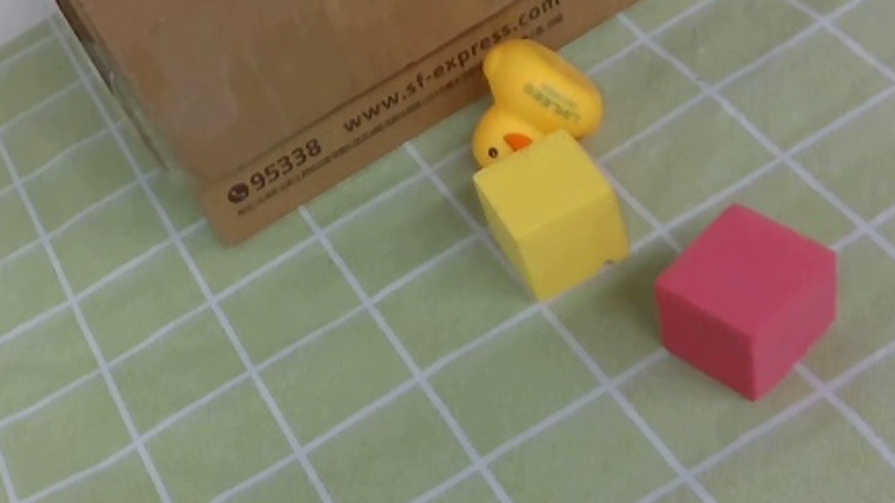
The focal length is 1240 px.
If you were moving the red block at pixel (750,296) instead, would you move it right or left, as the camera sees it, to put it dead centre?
Left.

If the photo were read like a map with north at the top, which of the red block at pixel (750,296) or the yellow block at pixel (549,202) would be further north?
The yellow block.

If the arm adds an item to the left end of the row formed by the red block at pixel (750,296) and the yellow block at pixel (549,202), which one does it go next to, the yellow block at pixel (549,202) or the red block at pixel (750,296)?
The yellow block.

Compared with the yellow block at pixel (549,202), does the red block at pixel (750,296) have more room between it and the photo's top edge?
Yes.

